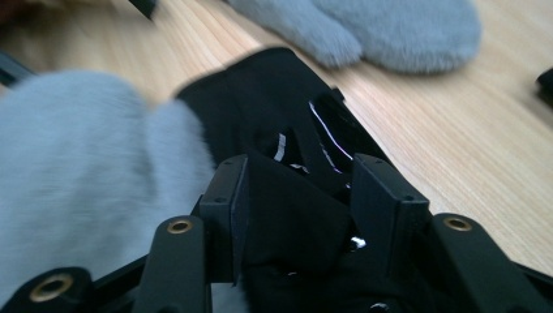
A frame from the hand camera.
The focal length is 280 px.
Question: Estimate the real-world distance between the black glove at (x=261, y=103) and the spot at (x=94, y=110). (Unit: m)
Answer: 0.086 meters

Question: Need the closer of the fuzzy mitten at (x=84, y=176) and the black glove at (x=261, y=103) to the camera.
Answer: the fuzzy mitten

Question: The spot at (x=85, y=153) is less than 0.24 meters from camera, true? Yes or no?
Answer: yes

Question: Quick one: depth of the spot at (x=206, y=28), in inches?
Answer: 8.5 inches

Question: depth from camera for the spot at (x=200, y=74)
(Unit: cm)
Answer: 19.4 centimeters

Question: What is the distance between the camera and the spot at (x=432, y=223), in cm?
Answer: 6.7 centimeters

